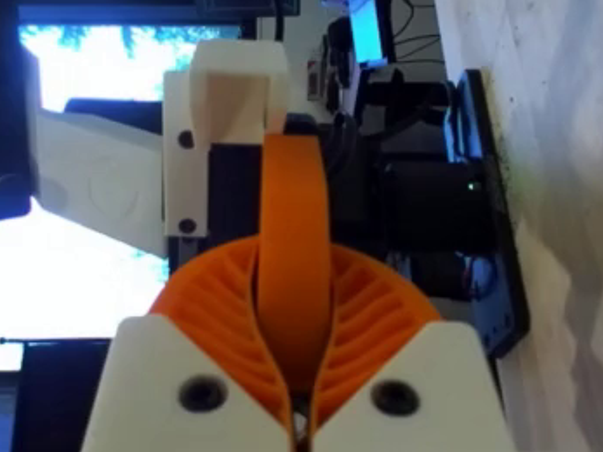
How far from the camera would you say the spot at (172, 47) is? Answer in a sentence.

That's 3058 mm.

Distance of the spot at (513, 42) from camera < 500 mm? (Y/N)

Y

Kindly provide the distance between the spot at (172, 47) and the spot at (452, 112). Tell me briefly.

Estimated: 2777 mm.

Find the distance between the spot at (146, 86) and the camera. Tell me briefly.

About 3027 mm.

